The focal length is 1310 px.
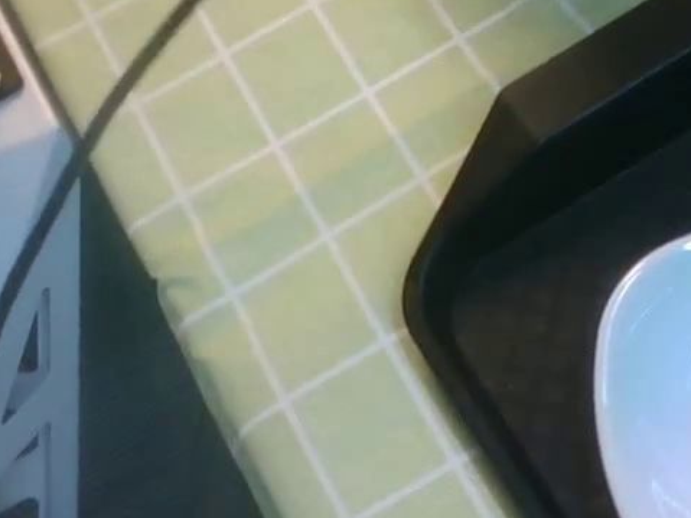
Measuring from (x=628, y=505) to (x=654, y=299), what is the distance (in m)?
0.063

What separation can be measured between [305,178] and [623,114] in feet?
0.396

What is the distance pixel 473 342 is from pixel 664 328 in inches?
2.70

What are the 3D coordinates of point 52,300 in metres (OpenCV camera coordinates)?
(-0.122, 0.018, 0.562)

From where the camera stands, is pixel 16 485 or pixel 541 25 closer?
pixel 541 25

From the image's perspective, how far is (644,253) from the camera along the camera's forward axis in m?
0.432

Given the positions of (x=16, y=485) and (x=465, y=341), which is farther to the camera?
(x=16, y=485)

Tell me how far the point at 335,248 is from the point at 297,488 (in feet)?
0.283

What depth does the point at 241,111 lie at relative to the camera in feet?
1.640

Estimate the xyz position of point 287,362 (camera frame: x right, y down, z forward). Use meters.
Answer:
(-0.020, 0.036, 0.453)

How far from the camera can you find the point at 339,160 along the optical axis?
18.89 inches

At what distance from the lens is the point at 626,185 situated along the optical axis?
0.443m

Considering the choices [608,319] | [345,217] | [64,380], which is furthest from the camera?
[64,380]

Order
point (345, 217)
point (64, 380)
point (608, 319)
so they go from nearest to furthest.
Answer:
1. point (608, 319)
2. point (345, 217)
3. point (64, 380)

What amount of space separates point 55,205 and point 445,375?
0.190m

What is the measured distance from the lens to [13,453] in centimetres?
58.0

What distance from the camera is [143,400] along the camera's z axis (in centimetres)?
60.4

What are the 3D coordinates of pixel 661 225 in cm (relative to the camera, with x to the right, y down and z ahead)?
(10.6, -1.1, 43.3)

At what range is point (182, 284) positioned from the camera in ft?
1.565

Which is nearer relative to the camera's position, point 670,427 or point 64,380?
point 670,427

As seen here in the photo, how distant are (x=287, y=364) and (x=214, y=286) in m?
0.043

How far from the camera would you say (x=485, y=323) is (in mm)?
437

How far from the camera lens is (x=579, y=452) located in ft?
1.346
